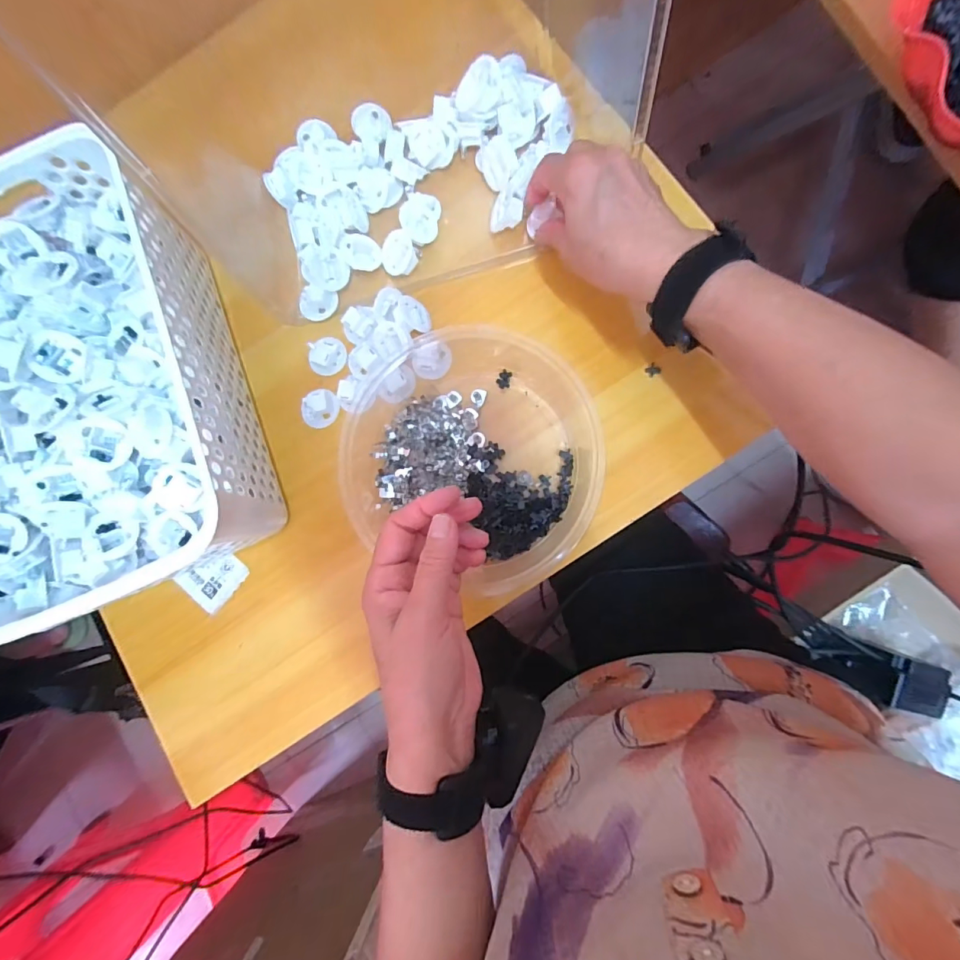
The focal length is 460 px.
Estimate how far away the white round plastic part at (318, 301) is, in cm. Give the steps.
Edges: (298, 303), (338, 303)
Physical size ~ 3.3 cm
Size in the image = 338 - 298 = 40 px
Depth = focal length * physical size / size in the image = 460 * 3.3 / 40 = 38.0 cm
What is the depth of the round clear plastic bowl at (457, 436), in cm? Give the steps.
Edges: (478, 326), (478, 599)
Physical size ~ 20.3 cm
Size in the image = 599 - 326 = 273 px
Depth = focal length * physical size / size in the image = 460 * 20.3 / 273 = 34.2 cm
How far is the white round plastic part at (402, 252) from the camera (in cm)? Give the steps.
Edges: (400, 228), (400, 276)
Physical size ~ 3.9 cm
Size in the image = 276 - 228 = 48 px
Depth = focal length * physical size / size in the image = 460 * 3.9 / 48 = 37.4 cm
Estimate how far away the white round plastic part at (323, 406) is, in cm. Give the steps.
Edges: (320, 388), (320, 429)
Physical size ~ 3.3 cm
Size in the image = 429 - 388 = 41 px
Depth = focal length * physical size / size in the image = 460 * 3.3 / 41 = 37.0 cm
